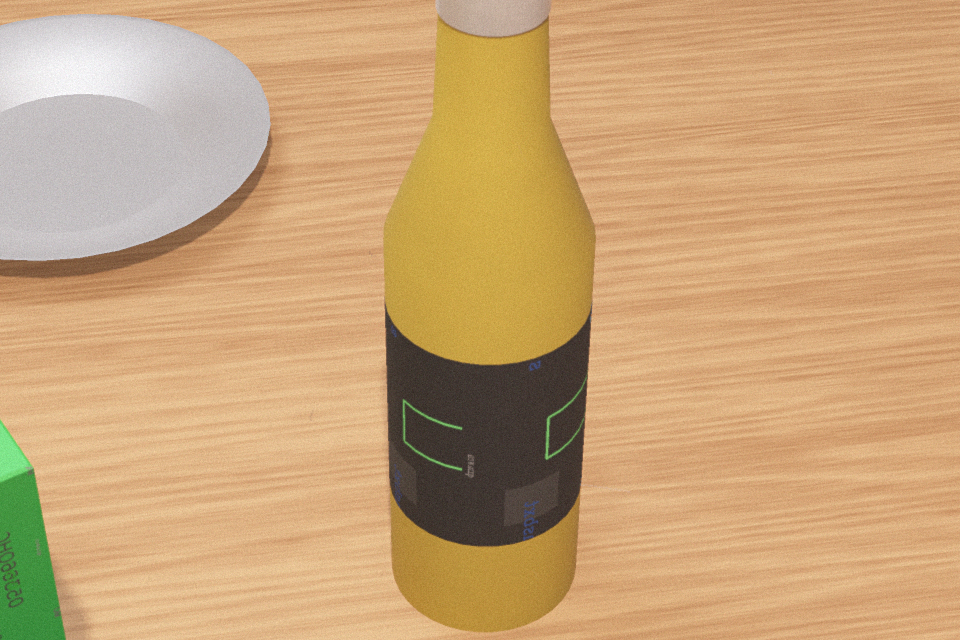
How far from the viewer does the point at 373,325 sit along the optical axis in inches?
30.22

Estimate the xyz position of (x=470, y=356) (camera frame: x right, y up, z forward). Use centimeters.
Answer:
(-0.3, -1.0, 58.2)

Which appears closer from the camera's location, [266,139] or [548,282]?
[548,282]

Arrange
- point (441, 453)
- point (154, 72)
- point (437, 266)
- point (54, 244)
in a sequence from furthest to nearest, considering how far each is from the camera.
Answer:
point (154, 72)
point (54, 244)
point (441, 453)
point (437, 266)

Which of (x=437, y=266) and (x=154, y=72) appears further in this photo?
(x=154, y=72)

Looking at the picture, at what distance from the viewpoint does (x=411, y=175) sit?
57.3cm

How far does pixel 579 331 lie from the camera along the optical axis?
1.952 ft

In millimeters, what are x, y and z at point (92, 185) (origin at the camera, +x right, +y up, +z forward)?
(-152, 53, 821)

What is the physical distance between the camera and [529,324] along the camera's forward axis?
1.891 feet

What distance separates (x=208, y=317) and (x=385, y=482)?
4.23 inches

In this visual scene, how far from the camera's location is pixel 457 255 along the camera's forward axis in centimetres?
56.5

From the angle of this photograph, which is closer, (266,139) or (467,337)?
(467,337)

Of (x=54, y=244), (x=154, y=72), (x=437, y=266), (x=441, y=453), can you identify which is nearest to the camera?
(x=437, y=266)

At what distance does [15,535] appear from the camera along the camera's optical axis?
505 mm

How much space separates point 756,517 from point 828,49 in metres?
0.281

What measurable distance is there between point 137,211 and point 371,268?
9.6 centimetres

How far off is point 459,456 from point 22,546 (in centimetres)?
14.6

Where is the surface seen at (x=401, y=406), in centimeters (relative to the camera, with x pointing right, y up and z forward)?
(-2.3, -2.5, 61.3)

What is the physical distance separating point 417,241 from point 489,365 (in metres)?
0.041

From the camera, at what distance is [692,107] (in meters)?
0.871

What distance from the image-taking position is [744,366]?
0.753m

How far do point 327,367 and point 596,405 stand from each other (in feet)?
0.320

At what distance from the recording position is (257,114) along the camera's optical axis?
0.832 m
